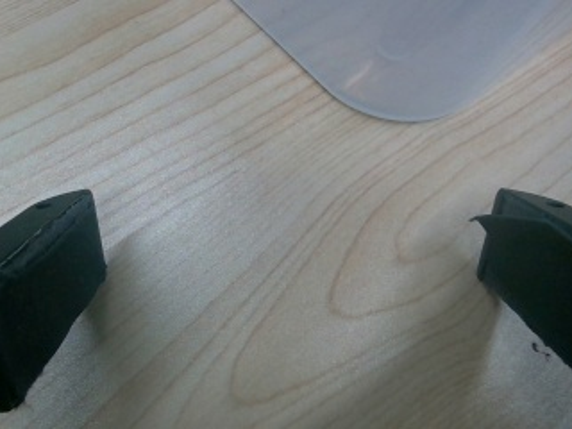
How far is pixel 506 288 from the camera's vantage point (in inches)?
3.28

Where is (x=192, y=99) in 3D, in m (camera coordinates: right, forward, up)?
(-0.029, 0.117, 0.035)

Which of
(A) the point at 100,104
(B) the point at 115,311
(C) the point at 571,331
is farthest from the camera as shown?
(A) the point at 100,104

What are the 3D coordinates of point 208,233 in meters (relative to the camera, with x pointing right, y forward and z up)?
(-0.021, 0.102, -0.005)

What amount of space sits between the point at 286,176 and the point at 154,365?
5.9 cm

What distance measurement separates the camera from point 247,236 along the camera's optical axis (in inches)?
4.01

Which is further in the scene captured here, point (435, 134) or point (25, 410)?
point (435, 134)

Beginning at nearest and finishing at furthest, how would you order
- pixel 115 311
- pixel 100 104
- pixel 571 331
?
1. pixel 571 331
2. pixel 115 311
3. pixel 100 104

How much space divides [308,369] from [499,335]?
0.048 meters

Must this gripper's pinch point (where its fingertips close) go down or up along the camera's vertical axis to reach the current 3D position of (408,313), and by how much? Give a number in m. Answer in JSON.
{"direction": "down", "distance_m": 0.022}

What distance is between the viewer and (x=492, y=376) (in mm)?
93

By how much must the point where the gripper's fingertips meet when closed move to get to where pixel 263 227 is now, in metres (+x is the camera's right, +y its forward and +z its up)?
(-0.009, -0.009, -0.002)

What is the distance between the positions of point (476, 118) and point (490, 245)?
5.1 cm

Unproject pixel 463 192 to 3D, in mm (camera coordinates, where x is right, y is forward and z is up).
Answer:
(49, 111, 6)

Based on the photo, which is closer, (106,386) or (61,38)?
(106,386)

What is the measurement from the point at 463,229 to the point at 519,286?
0.095 ft

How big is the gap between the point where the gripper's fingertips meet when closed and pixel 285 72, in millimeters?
48

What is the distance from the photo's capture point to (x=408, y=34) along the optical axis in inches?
5.14

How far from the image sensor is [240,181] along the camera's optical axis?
0.108m

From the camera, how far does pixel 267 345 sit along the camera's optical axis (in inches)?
3.63

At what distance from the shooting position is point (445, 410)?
0.295 feet

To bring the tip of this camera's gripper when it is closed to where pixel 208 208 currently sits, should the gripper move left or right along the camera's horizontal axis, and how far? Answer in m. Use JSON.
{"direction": "left", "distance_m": 0.024}

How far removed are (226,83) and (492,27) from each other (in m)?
0.092

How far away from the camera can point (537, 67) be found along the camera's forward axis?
0.130 metres

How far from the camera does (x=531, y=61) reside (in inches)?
5.13

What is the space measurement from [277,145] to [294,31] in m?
0.044

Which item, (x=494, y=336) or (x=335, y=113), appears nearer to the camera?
(x=494, y=336)
